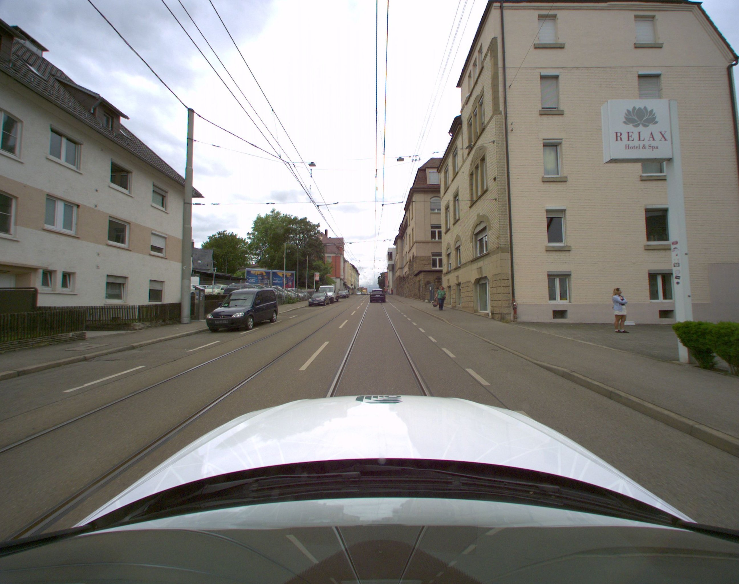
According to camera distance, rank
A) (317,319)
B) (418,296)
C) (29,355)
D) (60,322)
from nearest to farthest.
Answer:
(29,355), (60,322), (317,319), (418,296)

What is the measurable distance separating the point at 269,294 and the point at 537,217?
13.3 m

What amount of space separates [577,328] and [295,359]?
10.7 metres

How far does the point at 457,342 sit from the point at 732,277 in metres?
14.6

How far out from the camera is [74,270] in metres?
12.1

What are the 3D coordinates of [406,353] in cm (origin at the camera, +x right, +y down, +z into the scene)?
(77, 151, 675)

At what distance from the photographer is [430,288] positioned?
30.0 m

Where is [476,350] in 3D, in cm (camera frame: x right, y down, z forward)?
(263, 152, 716)

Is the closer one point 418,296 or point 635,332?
point 635,332

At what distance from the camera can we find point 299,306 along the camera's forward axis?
2693 centimetres

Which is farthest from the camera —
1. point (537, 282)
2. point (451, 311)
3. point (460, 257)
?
point (460, 257)

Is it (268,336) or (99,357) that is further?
(268,336)

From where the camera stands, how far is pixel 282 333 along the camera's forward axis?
1020 centimetres

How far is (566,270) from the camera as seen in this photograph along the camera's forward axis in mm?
12655

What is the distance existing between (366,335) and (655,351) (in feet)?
24.7

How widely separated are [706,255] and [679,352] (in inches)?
476

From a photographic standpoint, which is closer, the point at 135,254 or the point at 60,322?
the point at 60,322

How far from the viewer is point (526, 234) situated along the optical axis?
12773 millimetres

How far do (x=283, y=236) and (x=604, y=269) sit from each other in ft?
147

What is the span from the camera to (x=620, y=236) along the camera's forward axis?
12750mm

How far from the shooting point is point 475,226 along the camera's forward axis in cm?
1580

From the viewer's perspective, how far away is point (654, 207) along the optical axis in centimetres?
1277

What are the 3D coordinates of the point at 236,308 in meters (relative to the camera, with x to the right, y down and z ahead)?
(-5.43, 0.70, 10.83)
